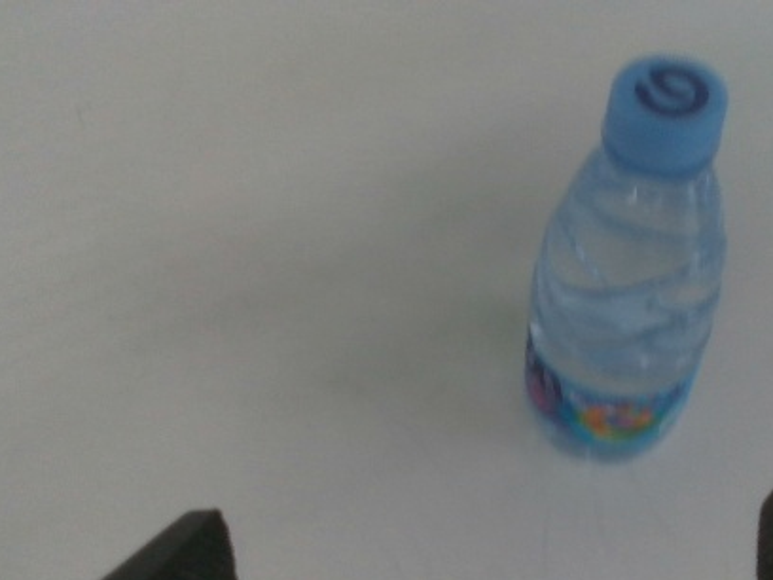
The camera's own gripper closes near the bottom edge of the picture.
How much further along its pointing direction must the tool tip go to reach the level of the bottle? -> 13.6cm
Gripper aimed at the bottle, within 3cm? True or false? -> false
